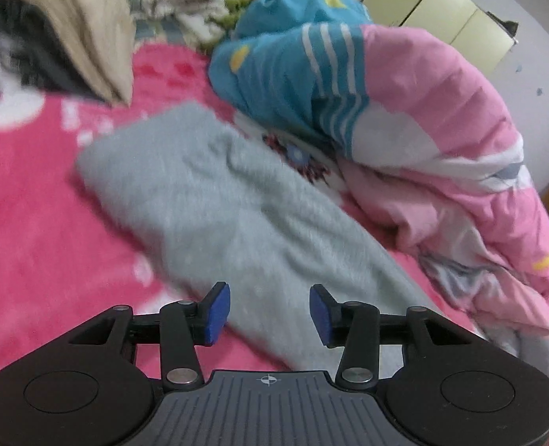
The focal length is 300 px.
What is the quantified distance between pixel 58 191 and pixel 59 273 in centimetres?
7.5

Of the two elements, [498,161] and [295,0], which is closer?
[498,161]

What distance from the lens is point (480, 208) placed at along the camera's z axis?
39.6cm

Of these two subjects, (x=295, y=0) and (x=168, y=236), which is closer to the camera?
(x=168, y=236)

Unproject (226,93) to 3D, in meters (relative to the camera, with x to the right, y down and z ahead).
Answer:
(-0.080, -0.219, 0.462)

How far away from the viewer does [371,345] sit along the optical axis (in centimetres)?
7.6

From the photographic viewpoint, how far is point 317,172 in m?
0.49

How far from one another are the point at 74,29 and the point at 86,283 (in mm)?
276

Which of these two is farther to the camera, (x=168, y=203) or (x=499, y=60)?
(x=499, y=60)

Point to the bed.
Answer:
(12, 237)

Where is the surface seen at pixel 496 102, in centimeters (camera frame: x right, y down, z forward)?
(32.0, -17.1, 30.9)

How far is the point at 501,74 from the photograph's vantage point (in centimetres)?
165.0

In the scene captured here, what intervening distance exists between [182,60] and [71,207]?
0.44m

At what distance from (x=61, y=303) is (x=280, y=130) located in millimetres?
430

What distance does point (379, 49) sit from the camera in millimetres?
295

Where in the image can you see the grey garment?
(229, 206)

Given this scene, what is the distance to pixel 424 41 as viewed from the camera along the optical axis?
0.917 feet

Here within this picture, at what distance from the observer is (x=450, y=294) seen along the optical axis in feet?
1.53

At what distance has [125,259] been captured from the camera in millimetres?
193
